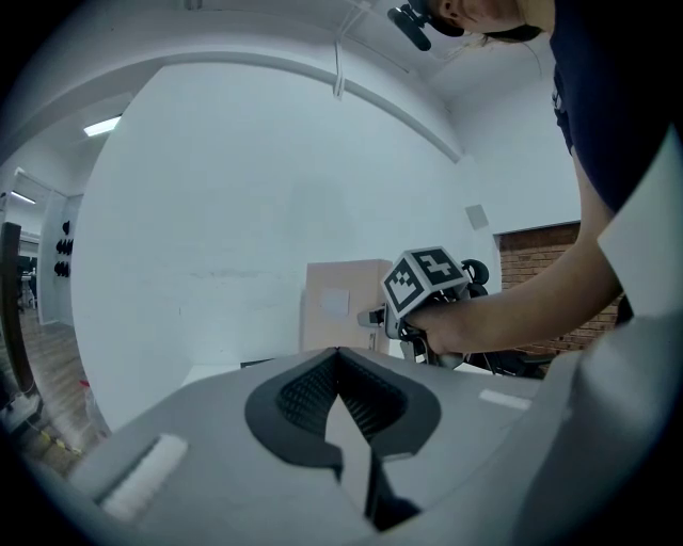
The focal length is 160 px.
Operator: Tell me how much more distant the point at x=381, y=146 is than the point at x=345, y=222.
[a] 12 centimeters [b] 24 centimeters
Robot: a
Operator: How far is the point at x=364, y=161 from me, looking through this camera?
[a] 111 centimeters [b] 66 centimeters [c] 39 centimeters [d] 188 centimeters
Robot: b
Operator: I want to know how far the point at x=327, y=142 is from the camera.
[a] 114 centimeters [b] 226 centimeters [c] 448 centimeters [d] 58 centimeters
Robot: d
Operator: How far off is the point at x=342, y=199 from whoever took this picture?
[a] 28 centimeters [b] 60 centimeters
Robot: b
Operator: How far is the point at x=476, y=194 away from the point at x=345, y=222?
[a] 77 centimeters [b] 43 centimeters [c] 250 centimeters [d] 139 centimeters
Robot: d
Operator: What's the camera's distance to the point at x=223, y=201?
[a] 20 centimeters [b] 84 centimeters [c] 41 centimeters
Robot: c
Operator: Would you say the point at x=476, y=194 lies more than 50 centimeters from where the camera is?
[a] No [b] Yes
Robot: b
